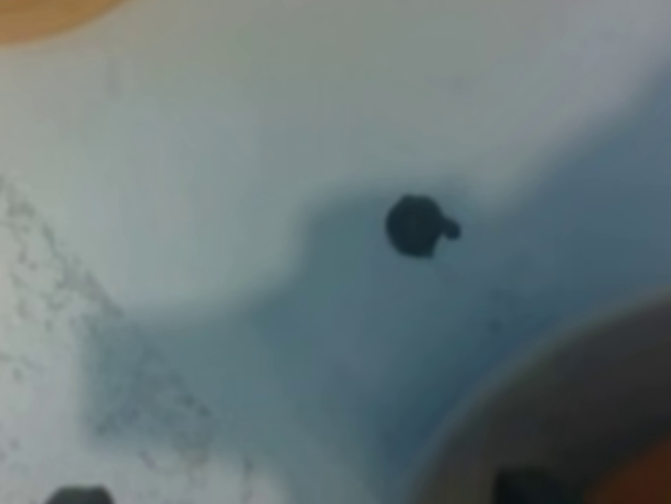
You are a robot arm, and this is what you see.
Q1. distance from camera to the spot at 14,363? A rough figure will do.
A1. 16 cm

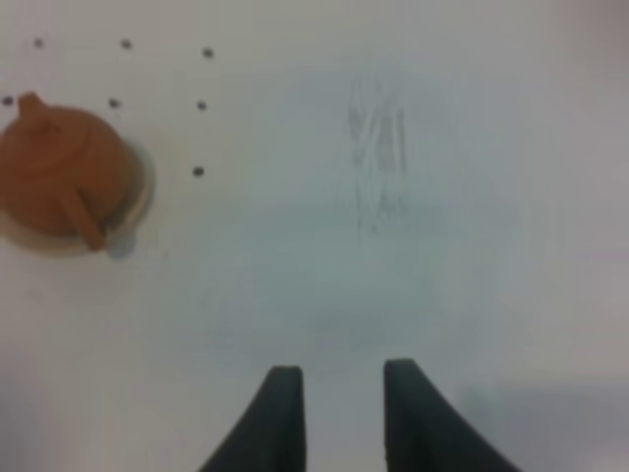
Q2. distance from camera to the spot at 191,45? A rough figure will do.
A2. 52 cm

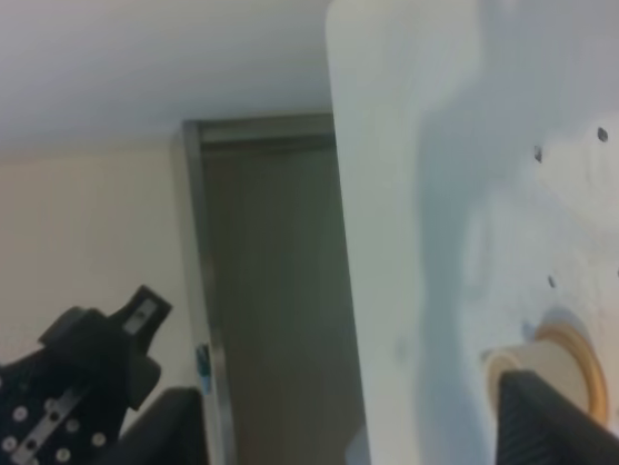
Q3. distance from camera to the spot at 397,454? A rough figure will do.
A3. 71 cm

